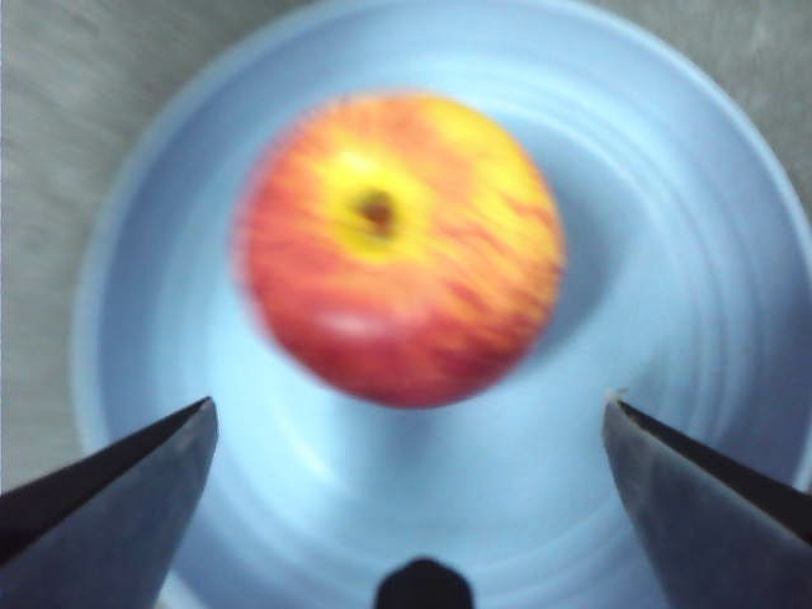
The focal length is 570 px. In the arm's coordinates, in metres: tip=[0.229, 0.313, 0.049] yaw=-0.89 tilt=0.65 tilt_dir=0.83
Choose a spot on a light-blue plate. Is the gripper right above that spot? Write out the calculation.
Light-blue plate: pixel (673, 190)
Spot straight below the gripper: (415, 412)
Error right in the picture ≈ 0.073 m
Error up in the picture ≈ 0.067 m
Picture right, in the arm's axes = (cos(yaw), sin(yaw)) = (cos(-0.89), sin(-0.89)) = (0.629, -0.777)
Picture up, in the arm's axes = (-sin(yaw), cos(yaw)) = (0.777, 0.629)
Move = error right · picture right + error up · picture up = 0.073 · (0.629, -0.777) + 0.067 · (0.777, 0.629) = (0.098, -0.015) m
New position = tip + move = (0.229, 0.313) + (0.098, -0.015) = (0.327, 0.298) m
Distance to move = √(0.098² + (-0.015)²) = 0.099 m
Lined up (within 0.02 m)? 0.099 ≥ 0.02, so no
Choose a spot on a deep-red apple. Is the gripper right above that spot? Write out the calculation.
Deep-red apple: pixel (400, 248)
Spot straight below the gripper: (415, 412)
Error right in the picture ≈ 0.000 m
Error up in the picture ≈ 0.027 m
Picture right, in the arm's axes = (cos(yaw), sin(yaw)) = (cos(-0.89), sin(-0.89)) = (0.629, -0.777)
Picture up, in the arm's axes = (-sin(yaw), cos(yaw)) = (0.777, 0.629)
Move = error right · picture right + error up · picture up = 0.000 · (0.629, -0.777) + 0.027 · (0.777, 0.629) = (0.021, 0.017) m
New position = tip + move = (0.229, 0.313) + (0.021, 0.017) = (0.250, 0.330) m
Distance to move = √(0.021² + 0.017²) = 0.027 m
Lined up (within 0.02 m)? 0.027 ≥ 0.02, so no
